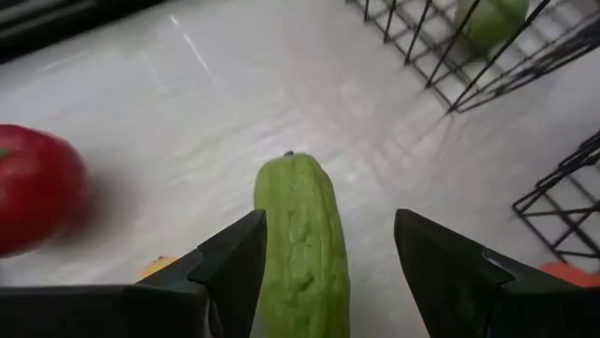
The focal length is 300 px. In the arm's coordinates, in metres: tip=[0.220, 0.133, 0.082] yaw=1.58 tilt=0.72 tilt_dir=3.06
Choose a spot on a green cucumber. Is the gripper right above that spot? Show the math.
Green cucumber: pixel (302, 245)
Going straight down, the gripper lands at: (319, 239)
Error right in the picture ≈ -0.008 m
Error up in the picture ≈ -0.002 m
Picture right, in the arm's axes = (cos(yaw), sin(yaw)) = (cos(1.58), sin(1.58)) = (-0.009, 1.000)
Picture up, in the arm's axes = (-sin(yaw), cos(yaw)) = (-1.000, -0.009)
Move = error right × picture right + error up × picture up = -0.008 × (-0.009, 1.000) + (-0.002) × (-1.000, -0.009) = (0.002, -0.008) m
New position = tip + move = (0.220, 0.133) + (0.002, -0.008) = (0.222, 0.125) m
Distance to move = √(0.002² + (-0.008)²) = 0.008 m
Lined up (within 0.02 m)? 0.008 < 0.02, so yes
